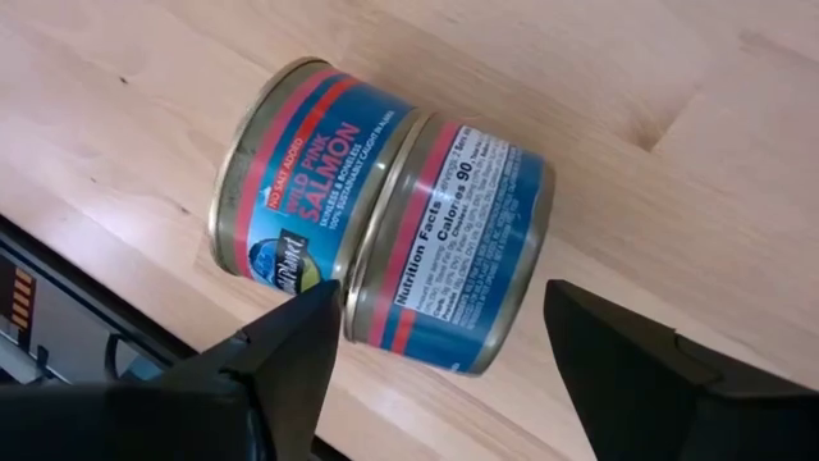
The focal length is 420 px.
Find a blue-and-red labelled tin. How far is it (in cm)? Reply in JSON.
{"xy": [325, 126], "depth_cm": 12.0}
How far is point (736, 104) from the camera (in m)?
0.15
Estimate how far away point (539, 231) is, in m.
0.11
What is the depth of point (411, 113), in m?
0.13
